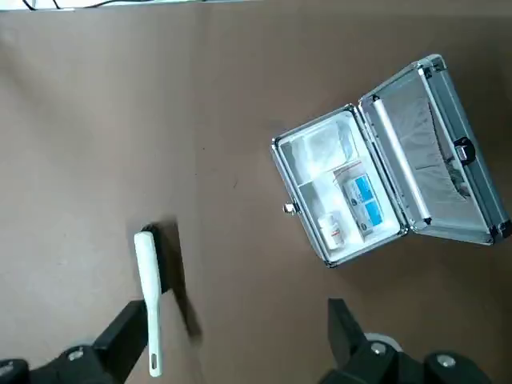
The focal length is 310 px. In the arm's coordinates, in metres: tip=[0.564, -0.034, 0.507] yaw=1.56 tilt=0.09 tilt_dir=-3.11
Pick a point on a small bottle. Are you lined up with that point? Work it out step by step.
Small bottle: pixel (330, 228)
Spot straight below the gripper: (254, 212)
Error right in the picture: about 0.135 m
Error up in the picture: about -0.020 m
Picture right, in the arm's axes = (cos(yaw), sin(yaw)) = (cos(1.56), sin(1.56)) = (0.011, 1.000)
Picture up, in the arm's axes = (-sin(yaw), cos(yaw)) = (-1.000, 0.011)
Move = error right * picture right + error up * picture up = 0.135 * (0.011, 1.000) + (-0.020) * (-1.000, 0.011) = (0.021, 0.135) m
Target = tip + move = (0.564, -0.034) + (0.021, 0.135) = (0.585, 0.101) m
Length of the move = sqrt(0.021^2 + 0.135^2) = 0.137 m
Lined up (within 0.02 m)? 0.137 >= 0.02, so no
